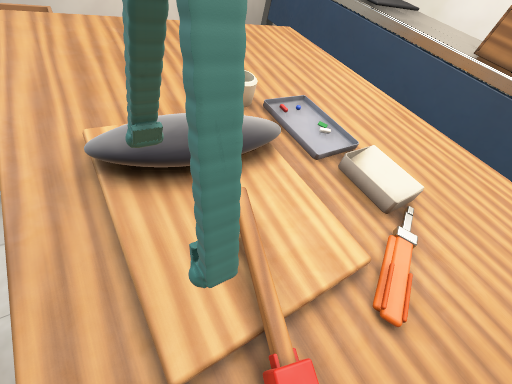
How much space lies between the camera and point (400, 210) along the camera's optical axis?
0.631 metres

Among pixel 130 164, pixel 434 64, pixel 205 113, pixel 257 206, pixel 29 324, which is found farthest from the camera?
pixel 434 64

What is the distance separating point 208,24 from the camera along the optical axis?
13.6cm

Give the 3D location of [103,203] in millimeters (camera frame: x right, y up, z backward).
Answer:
(-265, -20, -463)

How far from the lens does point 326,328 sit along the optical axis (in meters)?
0.407

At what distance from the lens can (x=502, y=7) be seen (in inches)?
61.76

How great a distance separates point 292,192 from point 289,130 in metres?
0.246

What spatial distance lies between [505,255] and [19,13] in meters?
1.527

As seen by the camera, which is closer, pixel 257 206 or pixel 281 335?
pixel 281 335

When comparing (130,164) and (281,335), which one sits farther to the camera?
(130,164)

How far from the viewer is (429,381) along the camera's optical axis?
0.390 meters

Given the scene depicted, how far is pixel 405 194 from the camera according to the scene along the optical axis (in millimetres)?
623

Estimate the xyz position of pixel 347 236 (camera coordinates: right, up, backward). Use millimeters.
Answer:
(175, -85, -508)

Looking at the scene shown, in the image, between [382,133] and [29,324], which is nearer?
[29,324]

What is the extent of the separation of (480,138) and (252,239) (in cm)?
126.7

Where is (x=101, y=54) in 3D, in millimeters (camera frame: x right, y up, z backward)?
(-462, 412, -796)

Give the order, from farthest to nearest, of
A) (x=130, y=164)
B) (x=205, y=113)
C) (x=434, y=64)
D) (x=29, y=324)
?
(x=434, y=64)
(x=130, y=164)
(x=29, y=324)
(x=205, y=113)

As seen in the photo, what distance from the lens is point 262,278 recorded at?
37.8 cm

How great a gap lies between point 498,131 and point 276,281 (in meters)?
1.249

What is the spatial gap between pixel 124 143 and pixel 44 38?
63.4cm

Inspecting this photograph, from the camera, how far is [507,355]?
0.445m

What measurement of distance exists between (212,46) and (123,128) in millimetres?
418

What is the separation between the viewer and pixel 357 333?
16.24 inches
